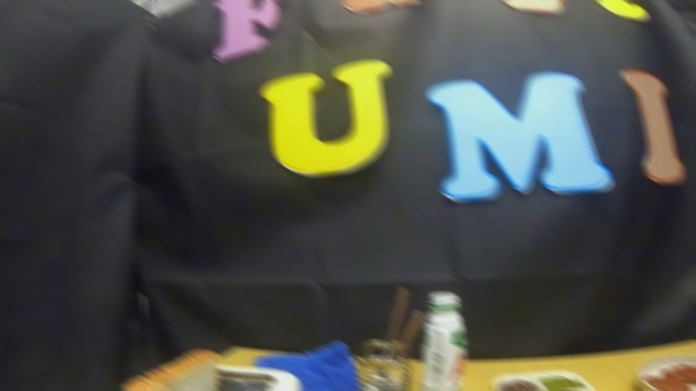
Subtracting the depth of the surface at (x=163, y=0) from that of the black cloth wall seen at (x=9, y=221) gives -62 cm.
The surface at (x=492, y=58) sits 80 cm from the camera.
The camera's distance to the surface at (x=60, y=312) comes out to 70 cm.
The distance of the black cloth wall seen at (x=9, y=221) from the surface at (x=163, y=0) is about 118 cm.
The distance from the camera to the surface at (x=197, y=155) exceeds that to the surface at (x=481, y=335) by 28 cm.
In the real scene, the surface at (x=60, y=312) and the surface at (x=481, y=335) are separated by 100 cm, point to point.
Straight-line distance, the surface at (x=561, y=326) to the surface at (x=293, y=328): 61 cm.
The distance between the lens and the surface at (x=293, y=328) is 82 cm.
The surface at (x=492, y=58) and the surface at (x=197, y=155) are 81 cm apart.
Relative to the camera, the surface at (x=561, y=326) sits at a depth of 66 cm.
